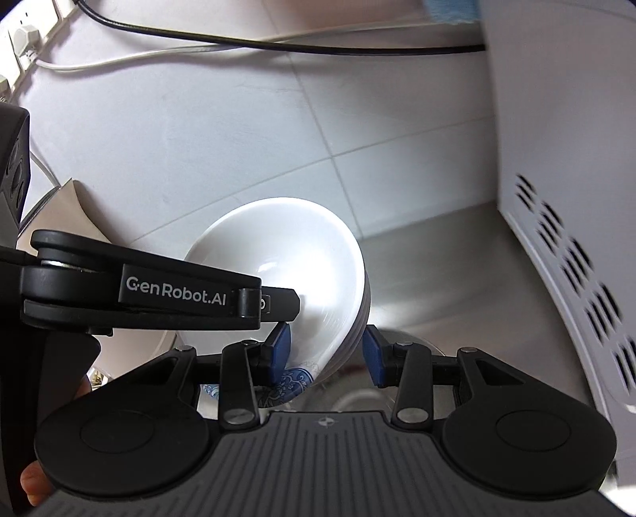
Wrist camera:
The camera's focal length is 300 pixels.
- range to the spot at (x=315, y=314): 6.3 in
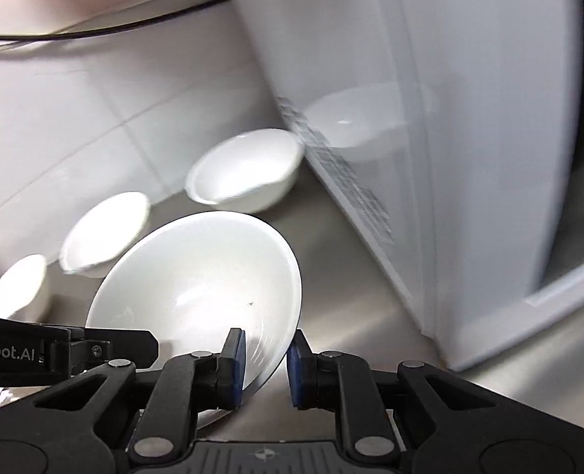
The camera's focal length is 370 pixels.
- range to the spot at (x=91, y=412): 2.4 in
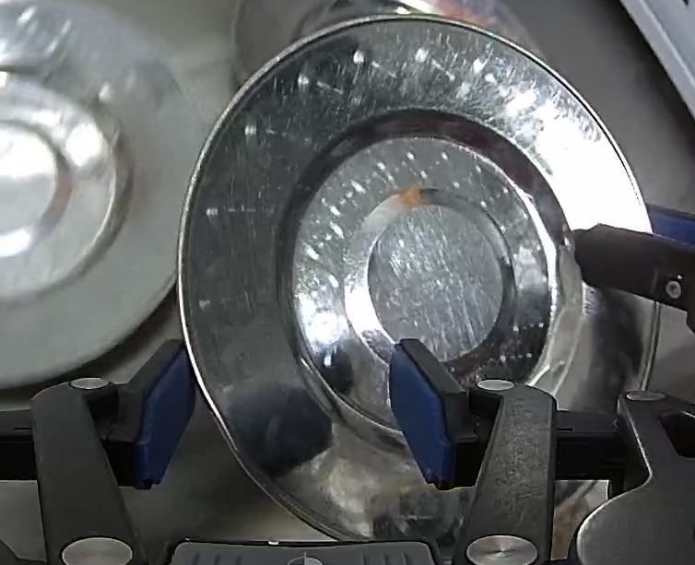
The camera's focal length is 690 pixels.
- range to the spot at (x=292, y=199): 6.5 in
